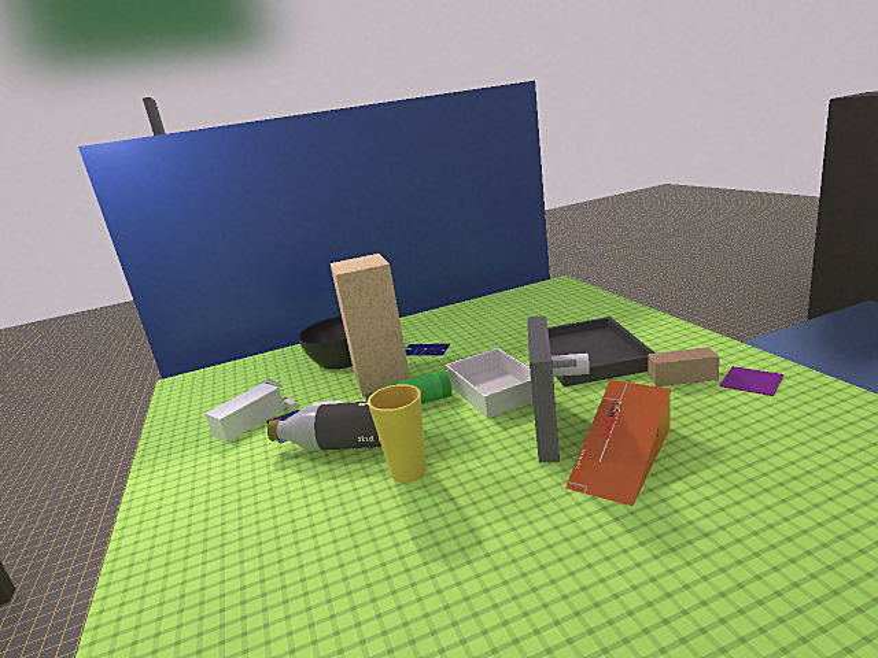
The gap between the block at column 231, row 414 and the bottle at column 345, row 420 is 8.7 cm.
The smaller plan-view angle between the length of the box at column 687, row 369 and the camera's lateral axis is 2 deg.
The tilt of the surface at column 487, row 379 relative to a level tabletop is 1 deg.
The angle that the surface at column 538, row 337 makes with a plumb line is 90 deg.
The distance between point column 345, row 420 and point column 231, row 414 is 21.6 cm.
